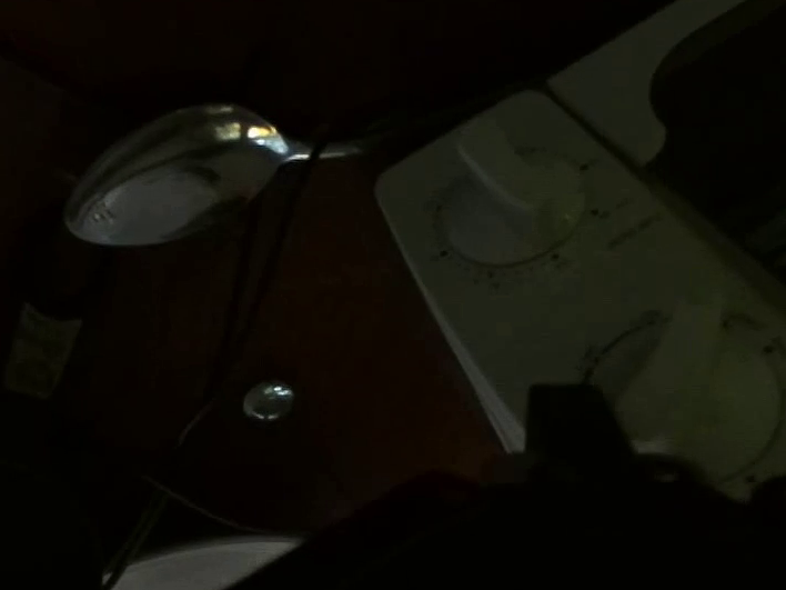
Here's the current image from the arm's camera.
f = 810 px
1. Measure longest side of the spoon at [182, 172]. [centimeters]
Approximately 6.2 centimeters.
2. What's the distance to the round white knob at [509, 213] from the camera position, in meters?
Approximately 0.212 meters.
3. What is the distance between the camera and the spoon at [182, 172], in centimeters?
Approximately 22.0 centimeters.
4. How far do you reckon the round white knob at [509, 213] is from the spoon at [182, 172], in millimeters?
Approximately 89 millimeters.
